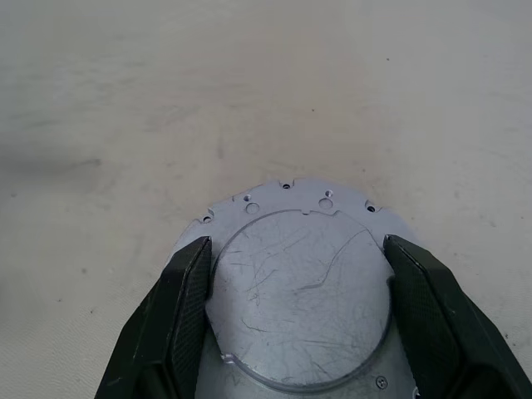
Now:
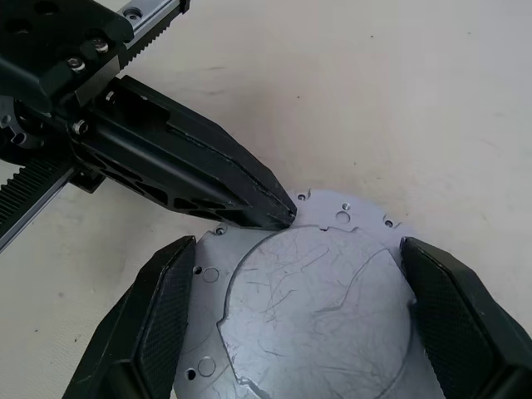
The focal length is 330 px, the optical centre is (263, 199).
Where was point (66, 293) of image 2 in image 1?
[89, 270]
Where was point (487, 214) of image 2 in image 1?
[494, 221]
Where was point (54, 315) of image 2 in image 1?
[76, 288]
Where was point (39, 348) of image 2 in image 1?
[60, 316]
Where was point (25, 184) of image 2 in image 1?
moved
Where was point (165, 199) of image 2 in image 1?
moved
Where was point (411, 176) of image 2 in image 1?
[417, 183]
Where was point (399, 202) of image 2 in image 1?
[404, 205]
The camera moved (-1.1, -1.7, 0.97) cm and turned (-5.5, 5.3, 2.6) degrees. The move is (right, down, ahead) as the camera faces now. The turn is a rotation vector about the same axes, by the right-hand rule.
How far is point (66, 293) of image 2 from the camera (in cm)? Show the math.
Match in image 1: (89, 270)
Lens distortion: small
With the camera's turn undone = (89, 270) rotated by (5.5, -5.3, -2.6) degrees = (54, 249)
Disparity in y = 249 − 293 = -44 px
Pixels from centre = 249 − 199 = 50 px
Depth = (focal length × move down − pixels from centre × move ahead) ÷ disparity = (330 × (-1.7) − 50 × 0.97) ÷ (-44) = (-561 − 48.5) ÷ (-44) = -609.5 ÷ (-44) = 13.9 cm
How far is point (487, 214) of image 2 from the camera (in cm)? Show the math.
Match in image 1: (494, 221)
Lens distortion: small
With the camera's turn undone = (494, 221) rotated by (5.5, -5.3, -2.6) degrees = (451, 180)
Disparity in x = 451 − 487 = -36 px
Pixels from centre = 451 − 263 = 188 px
Depth = (focal length × move right − pixels from centre × move ahead) ÷ disparity = (330 × (-1.1) − 188 × 0.97) ÷ (-36) = (-363 − 182.36) ÷ (-36) = -545.36 ÷ (-36) = 15.1 cm
